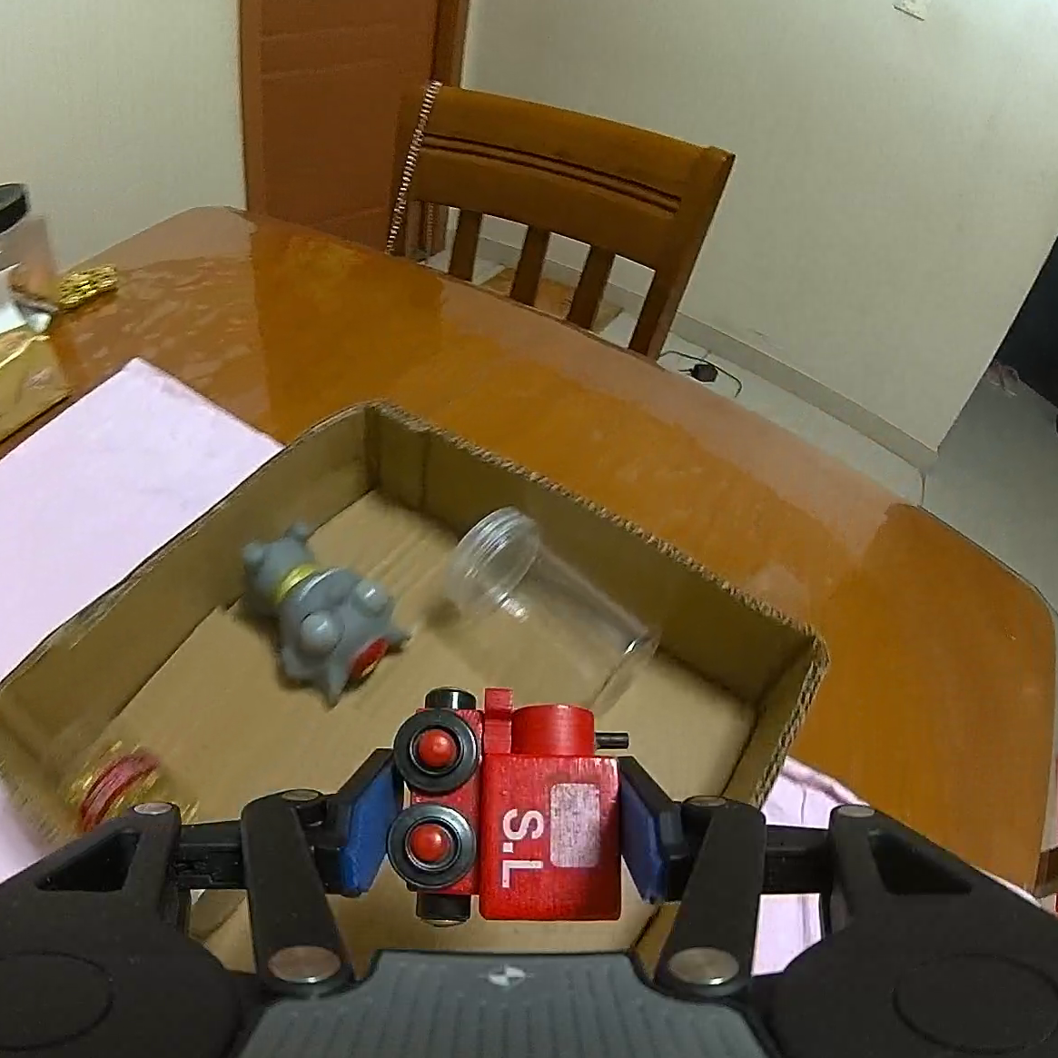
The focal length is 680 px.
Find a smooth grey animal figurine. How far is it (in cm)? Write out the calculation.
Pixel: (334, 617)
Edges: (254, 542), (371, 672)
Apparent span = sqrt((371 - 254)^2 + (672 - 542)^2) = 175 px
Real span: about 7.6 cm
Distance = focal length * real span / apparent span = 680 * 7.6 / 175 = 29.5 cm
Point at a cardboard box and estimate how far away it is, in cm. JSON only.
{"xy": [163, 667], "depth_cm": 28.6}
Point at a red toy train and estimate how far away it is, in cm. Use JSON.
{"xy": [510, 819], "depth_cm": 12.1}
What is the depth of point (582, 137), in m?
0.601
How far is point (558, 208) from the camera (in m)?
0.656
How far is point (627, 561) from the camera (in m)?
0.301
